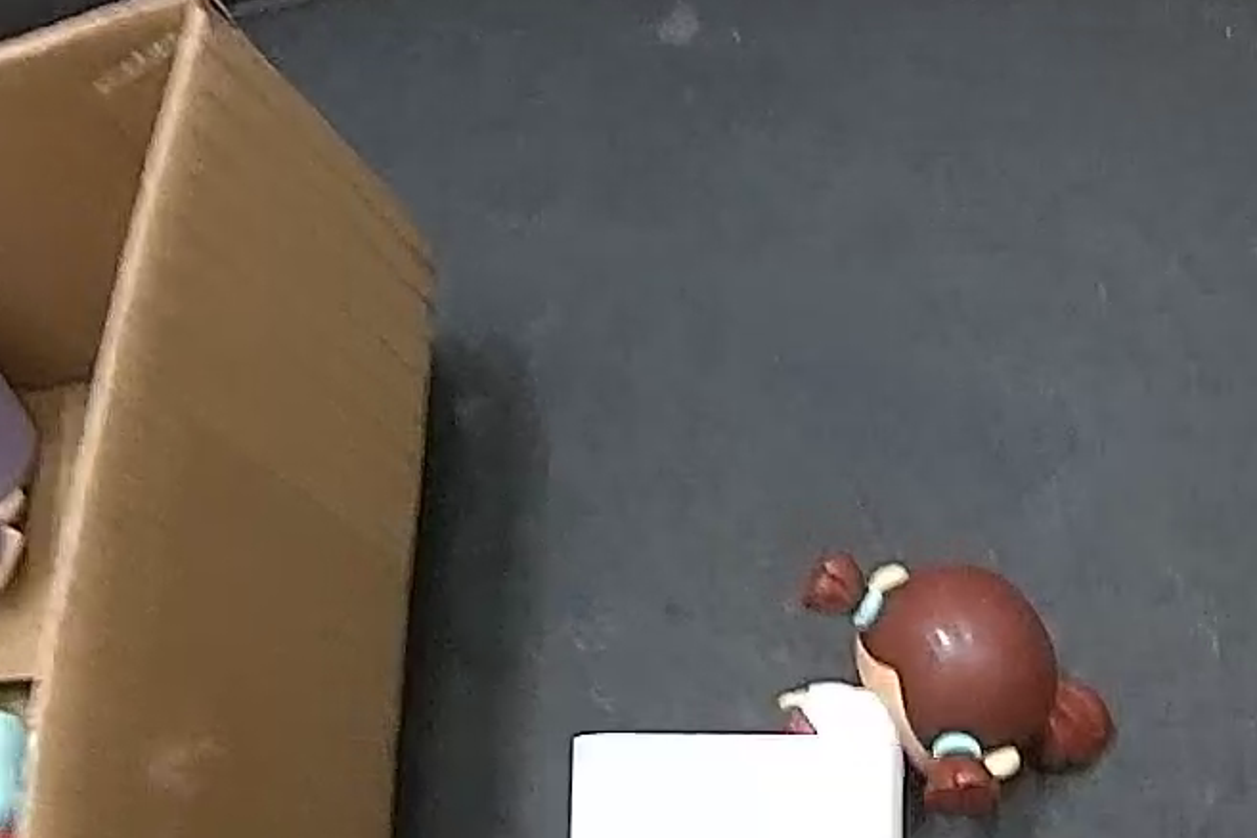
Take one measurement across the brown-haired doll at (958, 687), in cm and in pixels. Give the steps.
Actual size ≈ 5.3 cm
Endpoints: (804, 586), (1079, 766)
Apparent size = √((1079 − 804)² + (766 − 586)²) = 329 px
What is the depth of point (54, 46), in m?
0.194
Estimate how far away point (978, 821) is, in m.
0.226
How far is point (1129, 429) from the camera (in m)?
0.243
